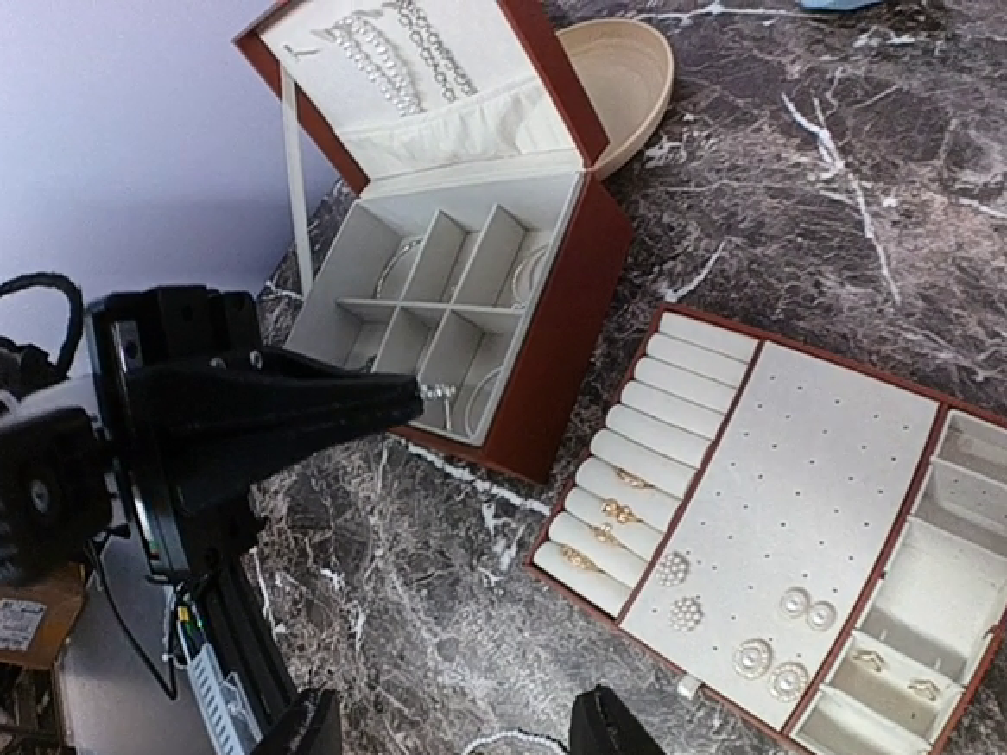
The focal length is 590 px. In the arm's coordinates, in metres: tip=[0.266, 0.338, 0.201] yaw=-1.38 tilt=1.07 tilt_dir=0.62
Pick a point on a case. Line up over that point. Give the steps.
Case: pixel (467, 277)
Spot straight below the gripper: (707, 689)
Error right in the picture: about -0.109 m
Error up in the picture: about 0.255 m
Picture right, in the arm's axes = (cos(yaw), sin(yaw)) = (cos(-1.38), sin(-1.38)) = (0.190, -0.982)
Picture up, in the arm's axes = (-sin(yaw), cos(yaw)) = (0.982, 0.190)
Move = error right * picture right + error up * picture up = -0.109 * (0.190, -0.982) + 0.255 * (0.982, 0.190) = (0.230, 0.155) m
New position = tip + move = (0.266, 0.338) + (0.230, 0.155) = (0.496, 0.493) m
Distance to move = sqrt(0.230^2 + 0.155^2) = 0.277 m
Already lined up (within 0.02 m)? 0.277 >= 0.02, so no
